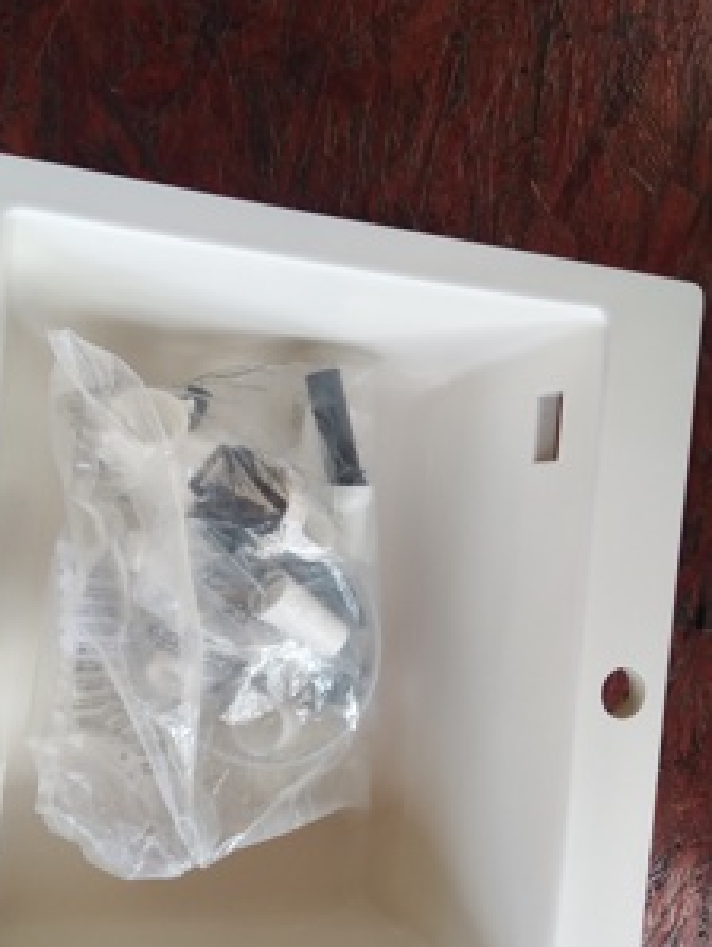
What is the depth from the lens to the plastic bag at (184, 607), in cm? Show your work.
Edge pixels: (194, 382), (171, 879)
Physical size parallel to the image plane ≈ 38.3 cm
Apparent size = √((194 - 171)² + (879 - 382)²) = 498 px
Focal length ≈ 950 px
Depth = focal length · physical size / apparent size = 950 · 38.3 / 498 = 73.1 cm
